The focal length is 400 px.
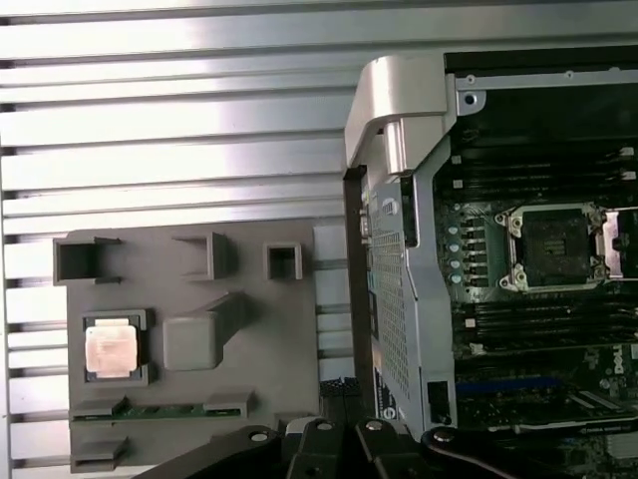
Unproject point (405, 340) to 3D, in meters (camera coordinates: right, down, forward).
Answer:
(0.048, 0.052, 0.213)

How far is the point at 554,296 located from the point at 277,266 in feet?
0.792

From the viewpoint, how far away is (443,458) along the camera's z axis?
104 mm

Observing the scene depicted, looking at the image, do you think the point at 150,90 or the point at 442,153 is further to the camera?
the point at 150,90

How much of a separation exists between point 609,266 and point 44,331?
19.61 inches

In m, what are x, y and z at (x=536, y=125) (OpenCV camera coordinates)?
(0.162, -0.087, 0.288)

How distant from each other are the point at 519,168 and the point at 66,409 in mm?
454

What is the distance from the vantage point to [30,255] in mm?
353

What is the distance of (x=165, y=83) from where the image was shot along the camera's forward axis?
0.360 metres

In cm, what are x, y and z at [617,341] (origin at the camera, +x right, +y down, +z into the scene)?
(25.1, 8.2, 32.6)

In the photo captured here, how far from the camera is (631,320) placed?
0.333 metres

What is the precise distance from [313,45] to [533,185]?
23.4 cm

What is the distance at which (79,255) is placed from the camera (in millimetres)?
333

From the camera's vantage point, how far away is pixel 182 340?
0.209 metres

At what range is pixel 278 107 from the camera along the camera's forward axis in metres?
0.361

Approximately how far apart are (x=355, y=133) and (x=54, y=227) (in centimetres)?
28.8

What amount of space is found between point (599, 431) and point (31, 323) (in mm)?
463

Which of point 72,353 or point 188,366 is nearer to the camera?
point 188,366

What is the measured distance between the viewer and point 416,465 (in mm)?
93

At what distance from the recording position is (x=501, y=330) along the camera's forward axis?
1.105 ft

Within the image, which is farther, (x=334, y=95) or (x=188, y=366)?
(x=334, y=95)
